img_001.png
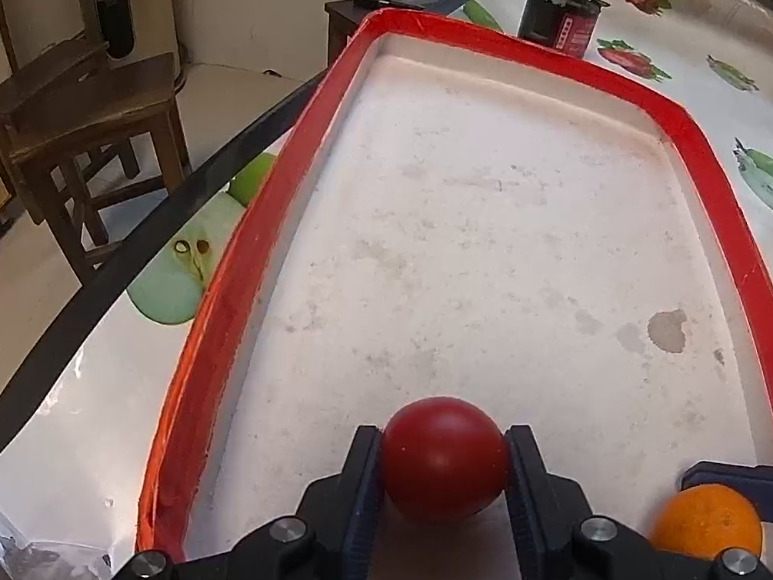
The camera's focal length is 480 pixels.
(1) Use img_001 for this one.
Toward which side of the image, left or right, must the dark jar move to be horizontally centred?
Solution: left
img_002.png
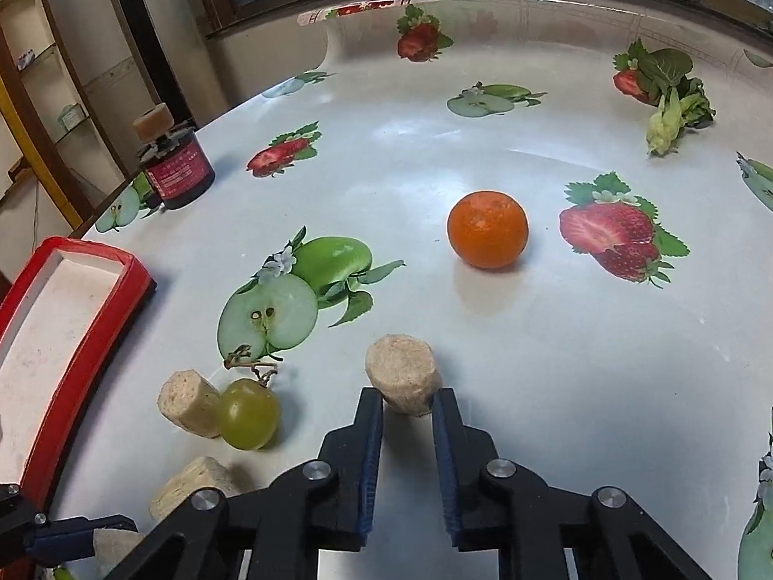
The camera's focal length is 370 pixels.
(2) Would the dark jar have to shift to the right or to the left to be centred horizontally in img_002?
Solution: right
